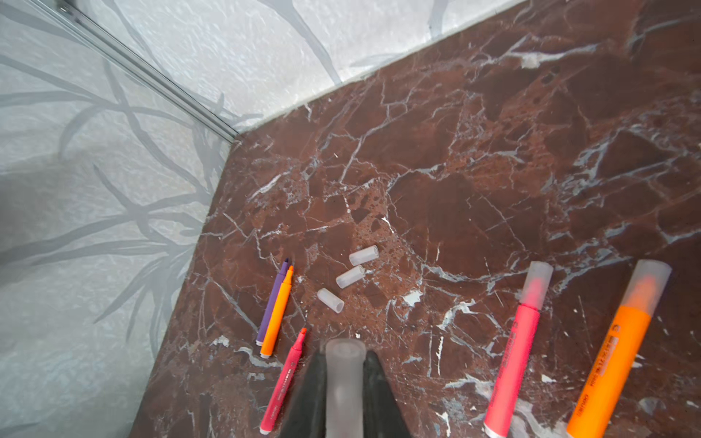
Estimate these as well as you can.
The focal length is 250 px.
(1) Report the depth value at the frosted cap near <344, 382>.
A) 48 millimeters B) 25 millimeters C) 92 millimeters
Solution: C
(2) Could you estimate how much farther the spot at pixel <92, 27> is from the camera than the spot at pixel <603, 339>?
A) 680 millimeters B) 151 millimeters C) 321 millimeters D) 71 millimeters
Solution: C
(3) Could you estimate how far the spot at pixel <461, 98> is from the camera?
A) 325 millimeters B) 189 millimeters C) 559 millimeters D) 110 millimeters
Solution: A
